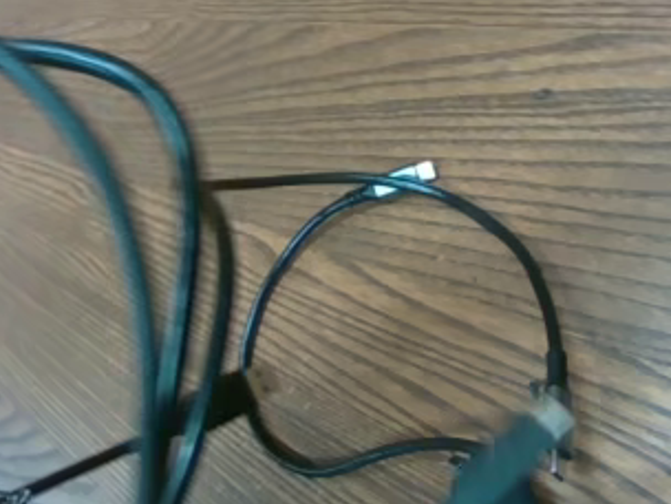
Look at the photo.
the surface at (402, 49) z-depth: 14.0 in
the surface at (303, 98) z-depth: 15.4 in
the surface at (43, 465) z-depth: 17.1 in
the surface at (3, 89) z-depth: 27.2 in
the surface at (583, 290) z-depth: 9.8 in
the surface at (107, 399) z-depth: 16.3 in
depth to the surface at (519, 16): 12.3 in
